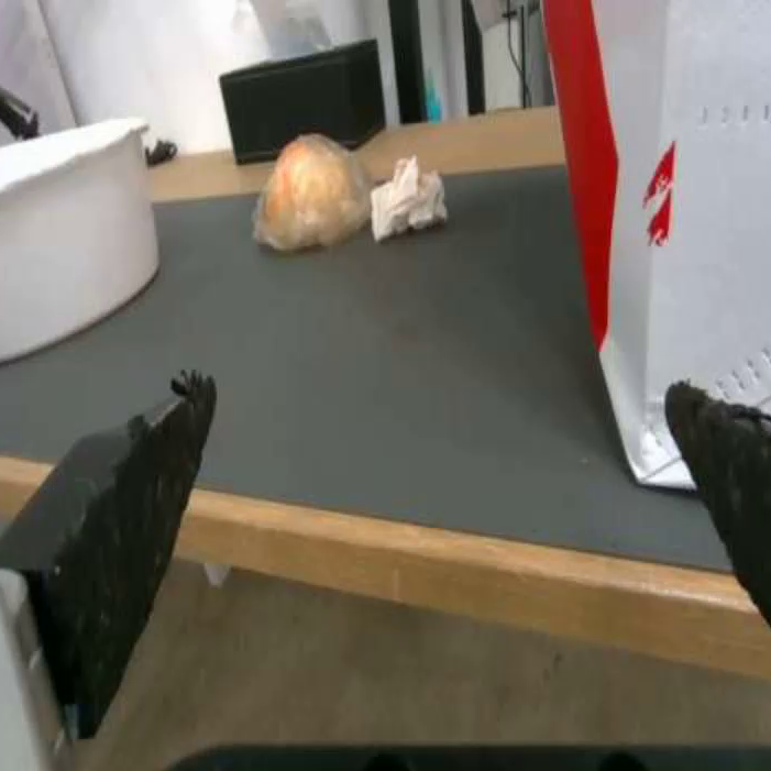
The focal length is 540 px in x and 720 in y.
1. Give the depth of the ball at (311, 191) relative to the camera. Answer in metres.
0.427 metres, roughly.
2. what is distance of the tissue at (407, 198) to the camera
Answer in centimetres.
I'd estimate 41.7 centimetres.
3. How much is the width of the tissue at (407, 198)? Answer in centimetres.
Probably around 5.9 centimetres.
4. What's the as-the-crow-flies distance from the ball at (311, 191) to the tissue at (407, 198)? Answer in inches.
My estimate is 3.0 inches.
